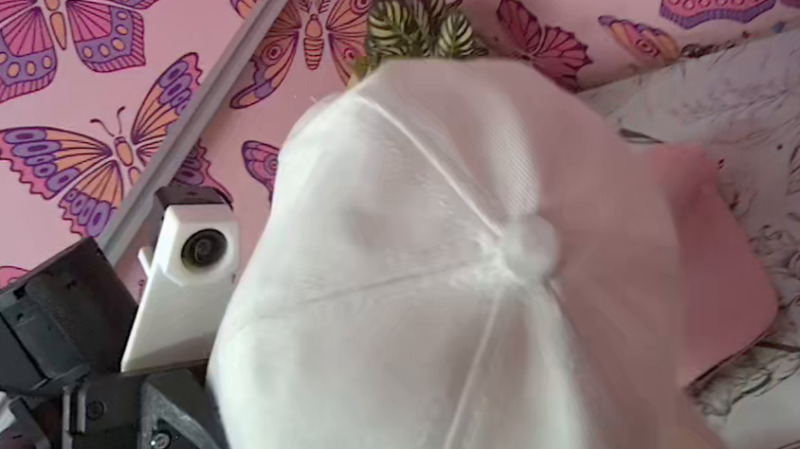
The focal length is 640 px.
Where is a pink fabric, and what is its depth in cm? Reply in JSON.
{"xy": [732, 302], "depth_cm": 43.3}
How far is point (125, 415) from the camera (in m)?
0.289
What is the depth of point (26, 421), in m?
0.343
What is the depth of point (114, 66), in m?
0.738
